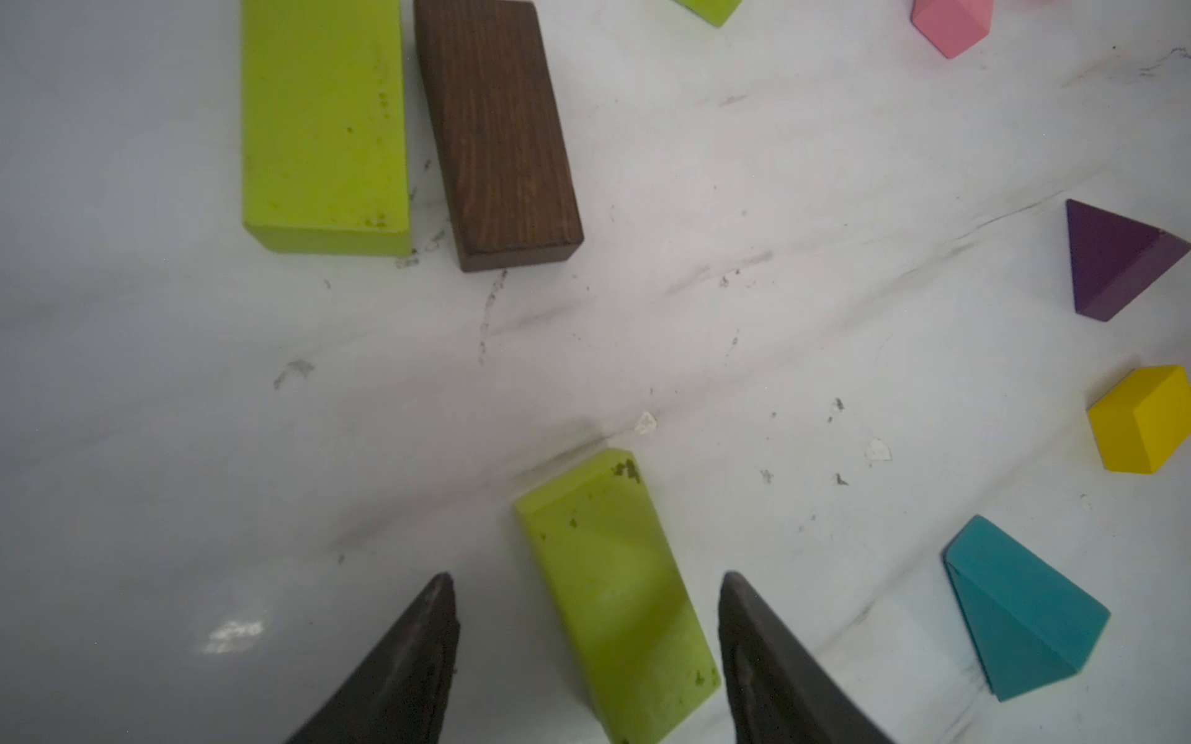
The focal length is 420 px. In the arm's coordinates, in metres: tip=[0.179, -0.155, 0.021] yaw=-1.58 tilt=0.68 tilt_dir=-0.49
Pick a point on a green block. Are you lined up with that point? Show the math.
Green block: pixel (589, 518)
Spot straight below the gripper: (583, 599)
Error right in the image ~ 0.002 m
Error up in the image ~ 0.017 m
Image right, in the arm's axes = (cos(yaw), sin(yaw)) = (cos(-1.58), sin(-1.58)) = (-0.009, -1.000)
Image up, in the arm's axes = (-sin(yaw), cos(yaw)) = (1.000, -0.009)
Move = error right * image right + error up * image up = 0.002 * (-0.009, -1.000) + 0.017 * (1.000, -0.009) = (0.017, -0.002) m
Goal = tip + move = (0.179, -0.155) + (0.017, -0.002) = (0.196, -0.157) m
Length of the move = sqrt(0.017**2 + (-0.002)**2) = 0.017 m
Lined up (within 0.02 m)? 0.017 < 0.02, so yes
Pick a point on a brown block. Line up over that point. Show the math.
Brown block: pixel (481, 53)
Spot straight below the gripper: (583, 599)
Error right in the image ~ -0.026 m
Error up in the image ~ 0.120 m
Image right, in the arm's axes = (cos(yaw), sin(yaw)) = (cos(-1.58), sin(-1.58)) = (-0.009, -1.000)
Image up, in the arm's axes = (-sin(yaw), cos(yaw)) = (1.000, -0.009)
Move = error right * image right + error up * image up = -0.026 * (-0.009, -1.000) + 0.120 * (1.000, -0.009) = (0.120, 0.025) m
Goal = tip + move = (0.179, -0.155) + (0.120, 0.025) = (0.299, -0.130) m
Length of the move = sqrt(0.120**2 + 0.025**2) = 0.123 m
Already lined up (within 0.02 m)? 0.123 >= 0.02, so no
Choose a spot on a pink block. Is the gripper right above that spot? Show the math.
Pink block: pixel (953, 29)
Spot straight below the gripper: (583, 599)
Error right in the image ~ 0.174 m
Error up in the image ~ 0.195 m
Image right, in the arm's axes = (cos(yaw), sin(yaw)) = (cos(-1.58), sin(-1.58)) = (-0.009, -1.000)
Image up, in the arm's axes = (-sin(yaw), cos(yaw)) = (1.000, -0.009)
Move = error right * image right + error up * image up = 0.174 * (-0.009, -1.000) + 0.195 * (1.000, -0.009) = (0.193, -0.176) m
Goal = tip + move = (0.179, -0.155) + (0.193, -0.176) = (0.372, -0.331) m
Length of the move = sqrt(0.193**2 + (-0.176)**2) = 0.261 m
Lined up (within 0.02 m)? 0.261 >= 0.02, so no
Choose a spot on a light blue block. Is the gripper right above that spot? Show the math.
Light blue block: pixel (1036, 621)
Spot straight below the gripper: (583, 599)
Error right in the image ~ 0.159 m
Error up in the image ~ -0.027 m
Image right, in the arm's axes = (cos(yaw), sin(yaw)) = (cos(-1.58), sin(-1.58)) = (-0.009, -1.000)
Image up, in the arm's axes = (-sin(yaw), cos(yaw)) = (1.000, -0.009)
Move = error right * image right + error up * image up = 0.159 * (-0.009, -1.000) + (-0.027) * (1.000, -0.009) = (-0.028, -0.159) m
Goal = tip + move = (0.179, -0.155) + (-0.028, -0.159) = (0.151, -0.314) m
Length of the move = sqrt((-0.028)**2 + (-0.159)**2) = 0.161 m
Lined up (within 0.02 m)? 0.161 >= 0.02, so no
